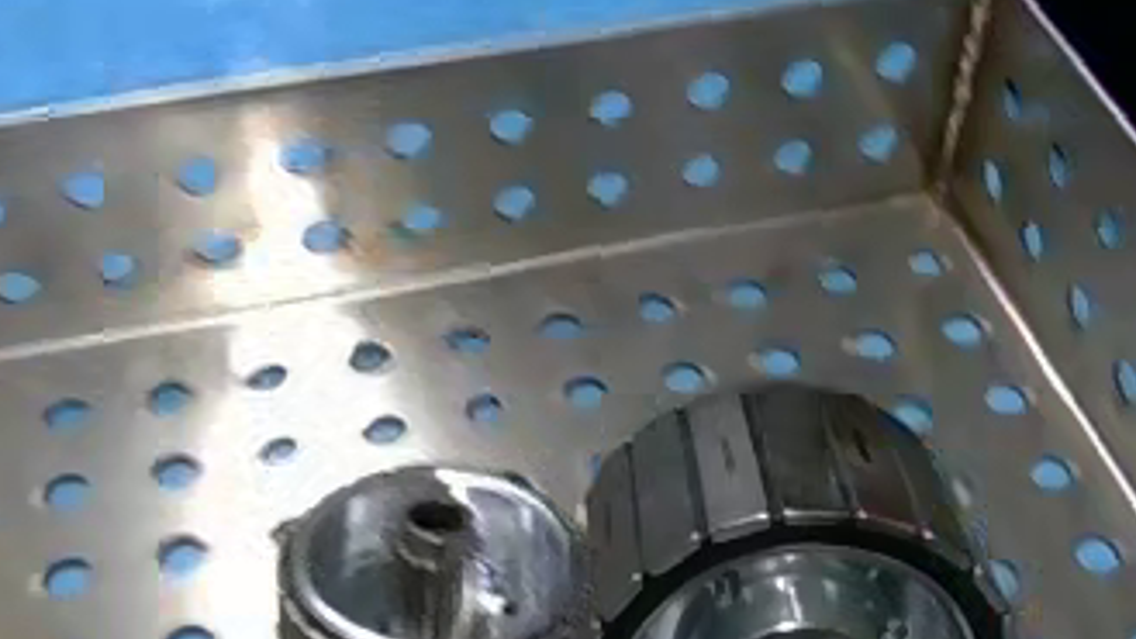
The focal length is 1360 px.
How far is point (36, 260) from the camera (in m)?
0.19
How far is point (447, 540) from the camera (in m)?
0.16
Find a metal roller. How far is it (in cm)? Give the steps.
Pixel: (775, 530)
Edge pixels: (595, 614), (999, 614)
Size in the image = 999 - 595 = 404 px
Real size ≈ 3.4 cm
Distance = focal length · real size / size in the image = 1360 · 3.4 / 404 = 11.4 cm
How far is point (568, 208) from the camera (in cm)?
21.2
